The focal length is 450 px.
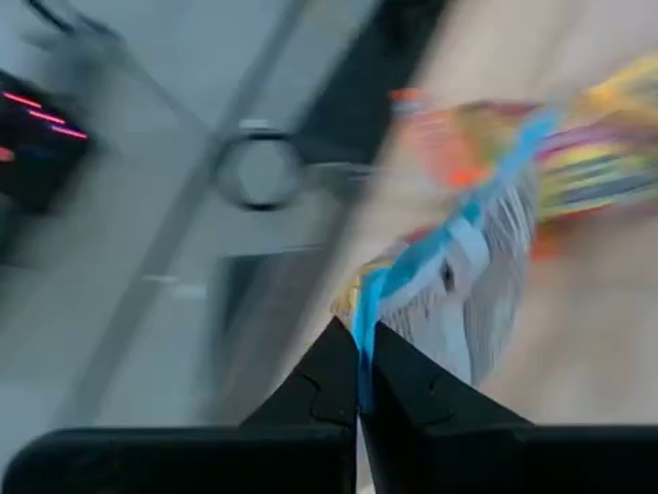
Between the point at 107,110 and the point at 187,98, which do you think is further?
the point at 107,110

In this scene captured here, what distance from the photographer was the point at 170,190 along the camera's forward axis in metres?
1.881

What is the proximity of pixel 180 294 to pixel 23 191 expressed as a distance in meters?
1.111

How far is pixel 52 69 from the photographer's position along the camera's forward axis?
243.5cm

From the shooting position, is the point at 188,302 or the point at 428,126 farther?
the point at 188,302

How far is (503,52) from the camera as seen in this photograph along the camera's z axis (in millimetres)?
459

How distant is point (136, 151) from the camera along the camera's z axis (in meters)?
2.079

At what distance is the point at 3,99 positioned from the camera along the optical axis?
1949 mm

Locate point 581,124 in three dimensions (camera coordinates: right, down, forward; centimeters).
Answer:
(19.4, -9.4, 35.0)

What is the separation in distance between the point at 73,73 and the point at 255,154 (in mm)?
1554

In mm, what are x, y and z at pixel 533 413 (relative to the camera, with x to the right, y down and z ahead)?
(148, 121, 325)

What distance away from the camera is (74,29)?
2.449 metres

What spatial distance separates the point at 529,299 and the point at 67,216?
2257mm

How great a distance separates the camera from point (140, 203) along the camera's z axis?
1.925m

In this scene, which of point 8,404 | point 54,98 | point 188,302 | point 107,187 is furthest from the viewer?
point 54,98

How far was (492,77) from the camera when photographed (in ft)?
1.485

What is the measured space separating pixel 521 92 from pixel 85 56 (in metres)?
2.764

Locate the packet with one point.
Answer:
(455, 276)
